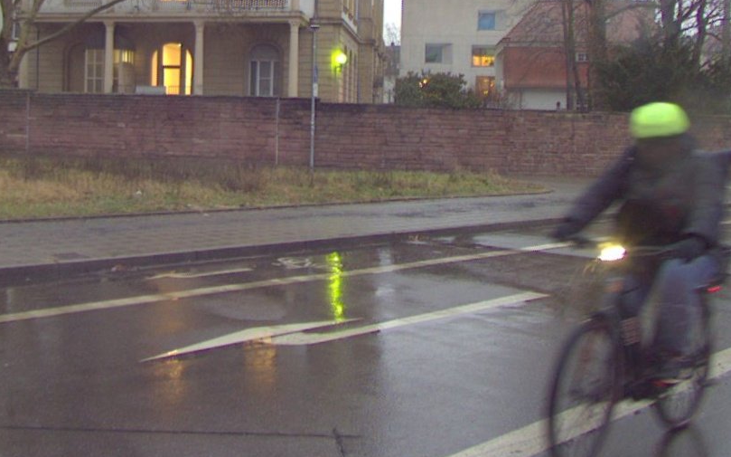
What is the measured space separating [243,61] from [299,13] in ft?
15.4

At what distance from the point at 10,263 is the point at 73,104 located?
23.1 meters

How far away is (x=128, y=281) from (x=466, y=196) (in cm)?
1201

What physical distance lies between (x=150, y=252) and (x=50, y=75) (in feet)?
121

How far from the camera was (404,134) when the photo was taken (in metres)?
31.2

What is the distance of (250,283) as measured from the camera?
9.28 metres

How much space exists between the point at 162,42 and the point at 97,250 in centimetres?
3502

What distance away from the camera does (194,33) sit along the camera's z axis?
43.0m

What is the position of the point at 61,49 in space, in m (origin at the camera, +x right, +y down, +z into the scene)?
(-15.39, -8.70, 43.55)

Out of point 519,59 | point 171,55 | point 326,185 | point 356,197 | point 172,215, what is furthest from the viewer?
point 519,59

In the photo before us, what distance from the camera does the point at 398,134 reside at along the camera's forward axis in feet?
102

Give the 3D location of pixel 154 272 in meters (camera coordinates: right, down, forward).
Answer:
(-2.30, 0.49, 9.76)

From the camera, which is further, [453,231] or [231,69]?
[231,69]

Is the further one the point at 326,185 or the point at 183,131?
the point at 183,131

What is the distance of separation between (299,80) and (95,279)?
105 ft

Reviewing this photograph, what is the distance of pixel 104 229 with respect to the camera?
1186 centimetres

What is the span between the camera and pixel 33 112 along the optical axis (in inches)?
1215

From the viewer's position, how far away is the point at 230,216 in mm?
14081

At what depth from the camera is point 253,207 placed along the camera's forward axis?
15618mm

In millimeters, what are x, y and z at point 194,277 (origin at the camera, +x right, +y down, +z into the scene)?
(-1816, 514, 9559)

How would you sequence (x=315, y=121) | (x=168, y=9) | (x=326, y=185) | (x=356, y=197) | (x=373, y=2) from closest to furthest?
(x=356, y=197)
(x=326, y=185)
(x=315, y=121)
(x=168, y=9)
(x=373, y=2)

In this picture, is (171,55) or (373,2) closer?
(171,55)

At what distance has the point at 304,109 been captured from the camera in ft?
100
